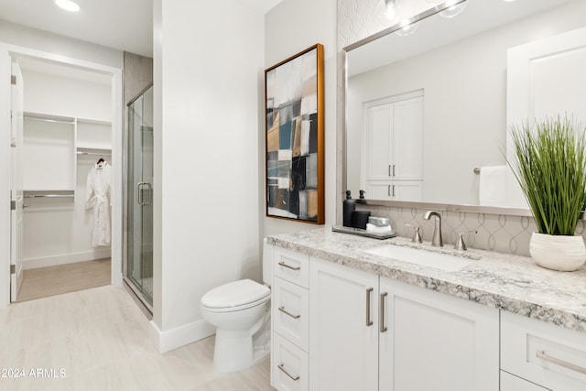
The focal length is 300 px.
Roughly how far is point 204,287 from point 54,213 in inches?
126

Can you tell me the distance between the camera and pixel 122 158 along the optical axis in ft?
10.9

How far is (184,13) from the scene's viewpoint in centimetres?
213

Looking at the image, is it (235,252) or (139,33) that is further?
(139,33)

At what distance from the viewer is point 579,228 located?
3.70ft

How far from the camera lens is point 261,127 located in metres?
2.60

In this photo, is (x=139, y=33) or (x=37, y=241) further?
(x=37, y=241)

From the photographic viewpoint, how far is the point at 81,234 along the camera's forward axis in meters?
4.29

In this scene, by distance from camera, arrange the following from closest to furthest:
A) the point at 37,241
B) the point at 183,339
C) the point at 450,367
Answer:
the point at 450,367
the point at 183,339
the point at 37,241

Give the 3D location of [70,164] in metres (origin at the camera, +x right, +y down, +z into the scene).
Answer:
(-3.12, -0.44, 4.14)

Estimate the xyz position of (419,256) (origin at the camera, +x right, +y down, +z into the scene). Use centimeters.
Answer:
(60, 29, 140)

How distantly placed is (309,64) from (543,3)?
1250mm

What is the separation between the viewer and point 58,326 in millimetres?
2414

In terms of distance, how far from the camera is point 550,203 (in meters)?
1.01

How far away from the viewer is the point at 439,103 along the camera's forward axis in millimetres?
1478

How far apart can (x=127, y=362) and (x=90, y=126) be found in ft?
12.1

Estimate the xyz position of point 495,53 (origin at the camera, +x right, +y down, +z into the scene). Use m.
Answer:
(0.88, -0.62, 1.28)

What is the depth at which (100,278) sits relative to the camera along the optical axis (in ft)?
11.7

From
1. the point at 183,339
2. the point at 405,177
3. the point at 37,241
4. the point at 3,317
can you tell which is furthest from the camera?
the point at 37,241

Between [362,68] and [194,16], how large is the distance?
52.3 inches

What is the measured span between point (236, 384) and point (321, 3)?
2.53 m

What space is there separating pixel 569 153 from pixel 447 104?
0.58 meters

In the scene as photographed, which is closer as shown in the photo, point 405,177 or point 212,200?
point 405,177
